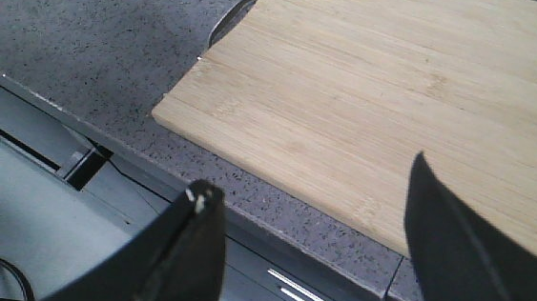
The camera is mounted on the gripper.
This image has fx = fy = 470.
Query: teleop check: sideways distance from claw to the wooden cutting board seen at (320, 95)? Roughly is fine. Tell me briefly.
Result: For the wooden cutting board: 1cm right.
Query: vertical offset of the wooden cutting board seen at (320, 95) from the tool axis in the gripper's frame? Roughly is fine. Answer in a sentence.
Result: Shift 6cm down.
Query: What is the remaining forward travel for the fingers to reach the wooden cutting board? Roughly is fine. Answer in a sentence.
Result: The wooden cutting board is 23cm ahead.
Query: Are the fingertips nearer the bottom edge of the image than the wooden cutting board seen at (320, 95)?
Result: Yes.
